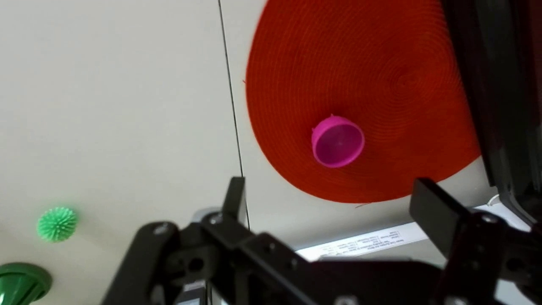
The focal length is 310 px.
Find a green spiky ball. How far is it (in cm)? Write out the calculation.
Pixel: (57, 223)
Edges: (57, 207), (57, 242)
Size in pixels = 242 − 207 = 35 px
Real size ≈ 3.9 cm
Depth = focal length × real size / size in pixels = 310 × 3.9 / 35 = 34.5 cm
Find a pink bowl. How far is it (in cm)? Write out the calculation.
Pixel: (337, 139)
Edges: (317, 160), (354, 123)
Size in pixels = √((354 − 317)² + (160 − 123)²) = 52 px
Real size ≈ 5.9 cm
Depth = focal length × real size / size in pixels = 310 × 5.9 / 52 = 35.2 cm
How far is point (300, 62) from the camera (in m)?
0.32
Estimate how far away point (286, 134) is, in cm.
36.4
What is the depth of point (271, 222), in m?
0.44
